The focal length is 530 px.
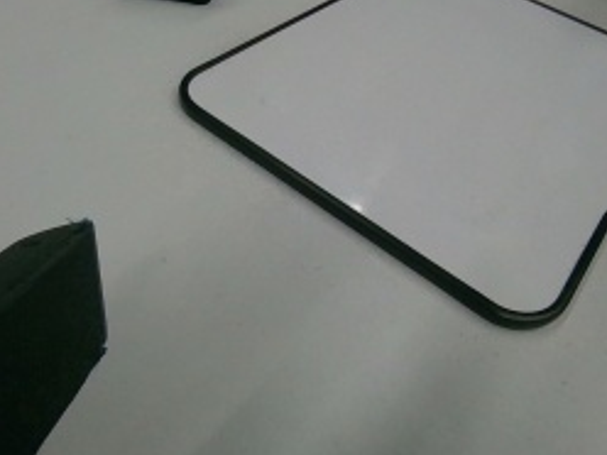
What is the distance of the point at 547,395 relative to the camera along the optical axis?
14.8cm

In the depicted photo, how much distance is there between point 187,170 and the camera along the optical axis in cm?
18.8

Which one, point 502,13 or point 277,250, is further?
point 502,13

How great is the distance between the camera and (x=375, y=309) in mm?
160

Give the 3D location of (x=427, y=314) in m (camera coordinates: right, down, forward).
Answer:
(0.037, 0.026, 0.160)

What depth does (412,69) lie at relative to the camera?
238mm

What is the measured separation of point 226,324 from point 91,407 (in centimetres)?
4.0

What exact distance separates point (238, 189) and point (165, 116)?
0.05 meters

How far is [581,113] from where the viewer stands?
0.754 feet

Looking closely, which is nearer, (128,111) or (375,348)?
(375,348)

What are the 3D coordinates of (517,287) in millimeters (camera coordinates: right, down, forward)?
(67, 19, 166)

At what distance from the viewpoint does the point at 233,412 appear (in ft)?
0.45

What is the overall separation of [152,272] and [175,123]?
68 mm

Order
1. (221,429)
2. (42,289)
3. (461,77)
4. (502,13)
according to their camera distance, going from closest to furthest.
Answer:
(42,289)
(221,429)
(461,77)
(502,13)

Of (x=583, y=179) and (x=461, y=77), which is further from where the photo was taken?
(x=461, y=77)

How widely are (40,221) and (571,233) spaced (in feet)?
0.58

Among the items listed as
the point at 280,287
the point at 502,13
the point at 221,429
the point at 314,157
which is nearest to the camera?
the point at 221,429

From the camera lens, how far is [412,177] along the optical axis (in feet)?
0.63

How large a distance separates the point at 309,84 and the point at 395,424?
14.1 centimetres

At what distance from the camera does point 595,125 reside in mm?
226

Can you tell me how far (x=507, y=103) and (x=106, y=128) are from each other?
16.6cm

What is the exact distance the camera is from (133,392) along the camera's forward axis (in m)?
0.14

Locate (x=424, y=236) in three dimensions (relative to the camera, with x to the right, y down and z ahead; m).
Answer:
(0.040, 0.003, 0.175)
